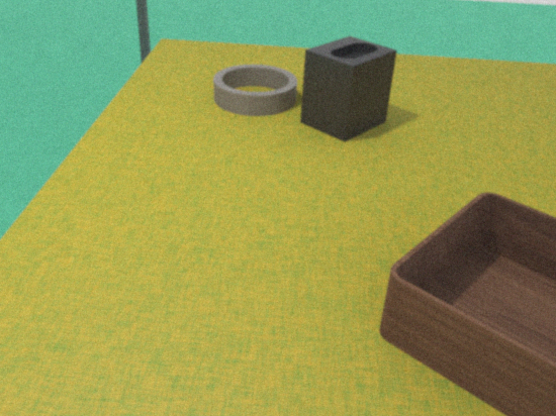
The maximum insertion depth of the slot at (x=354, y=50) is 1.0 cm.
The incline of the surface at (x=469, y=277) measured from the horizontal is 0 degrees.
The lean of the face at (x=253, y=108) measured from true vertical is 0 degrees.
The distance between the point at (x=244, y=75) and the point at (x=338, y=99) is 16.2 cm.
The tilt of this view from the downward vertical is 56 degrees.
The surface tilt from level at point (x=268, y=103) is 90 degrees.
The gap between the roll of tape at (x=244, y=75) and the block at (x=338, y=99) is 3.0 cm.
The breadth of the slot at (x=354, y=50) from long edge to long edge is 3.0 cm.
